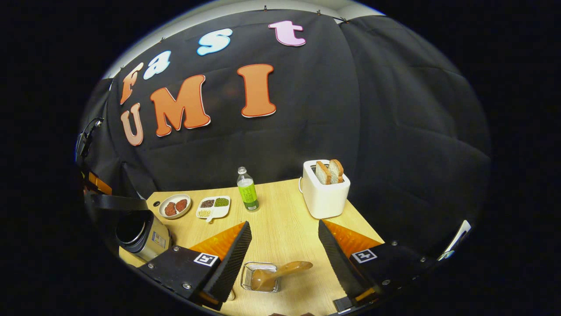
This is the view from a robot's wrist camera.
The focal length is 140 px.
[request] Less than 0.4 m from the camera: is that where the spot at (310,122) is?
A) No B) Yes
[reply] A
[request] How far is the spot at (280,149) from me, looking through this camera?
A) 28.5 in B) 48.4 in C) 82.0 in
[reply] A
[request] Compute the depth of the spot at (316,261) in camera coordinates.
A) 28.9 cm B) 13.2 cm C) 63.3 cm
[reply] A
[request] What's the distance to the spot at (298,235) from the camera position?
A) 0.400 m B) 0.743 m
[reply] A
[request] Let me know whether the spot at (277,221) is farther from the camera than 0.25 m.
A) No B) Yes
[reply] B
